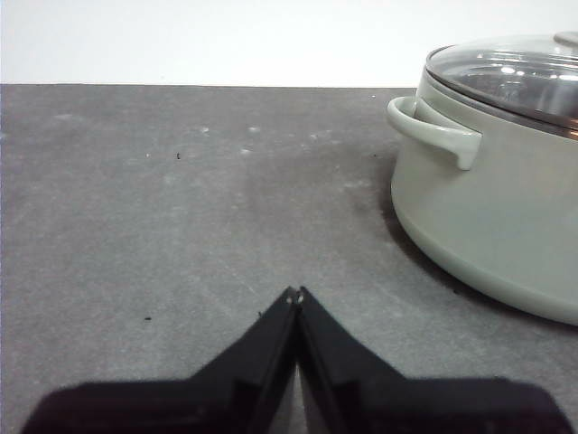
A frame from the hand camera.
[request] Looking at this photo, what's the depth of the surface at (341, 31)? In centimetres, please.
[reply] I'd estimate 69.8 cm.
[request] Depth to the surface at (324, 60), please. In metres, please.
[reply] 0.720 m, roughly.
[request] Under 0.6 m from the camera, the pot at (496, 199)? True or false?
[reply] true
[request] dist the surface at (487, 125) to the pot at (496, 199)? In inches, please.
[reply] ~1.8 in
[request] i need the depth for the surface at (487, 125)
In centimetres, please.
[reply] The camera is 24.1 cm from the surface at (487, 125).
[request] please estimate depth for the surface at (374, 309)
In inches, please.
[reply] 11.4 in, roughly.
